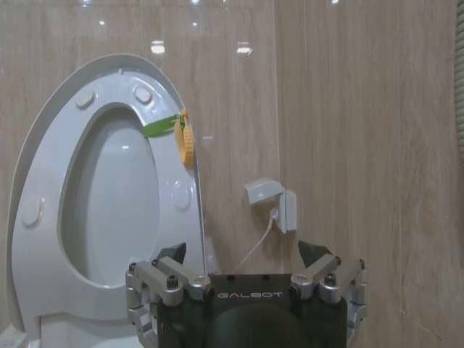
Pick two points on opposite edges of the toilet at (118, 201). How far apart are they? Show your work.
Real size ~ 37.1 cm
Edge pixels: (10, 201), (200, 201)
Size in pixels = 200 - 10 = 190 px
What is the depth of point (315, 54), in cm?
55.3
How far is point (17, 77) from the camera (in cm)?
72.4
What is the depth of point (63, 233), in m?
0.468
